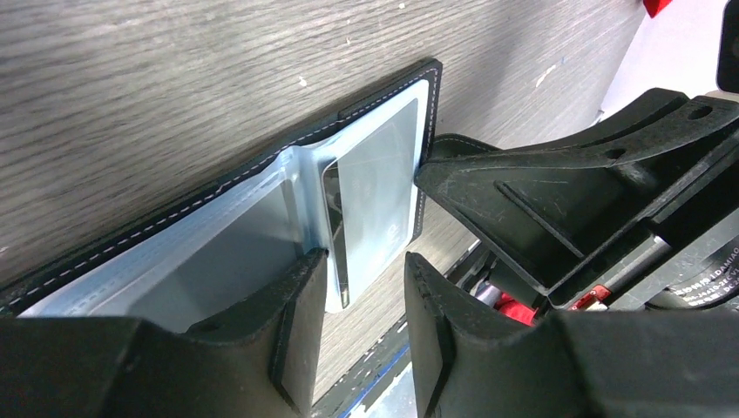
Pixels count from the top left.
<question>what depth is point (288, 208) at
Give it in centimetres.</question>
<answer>Maybe 12.5 cm.</answer>
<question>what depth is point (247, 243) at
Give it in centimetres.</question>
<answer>Maybe 11.7 cm.</answer>
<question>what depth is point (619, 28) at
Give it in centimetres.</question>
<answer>Maybe 36.2 cm.</answer>
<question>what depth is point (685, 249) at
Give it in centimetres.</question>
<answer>Maybe 14.0 cm.</answer>
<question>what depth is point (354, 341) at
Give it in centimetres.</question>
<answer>Maybe 24.2 cm.</answer>
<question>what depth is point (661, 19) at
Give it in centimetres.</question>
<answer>Maybe 43.1 cm.</answer>
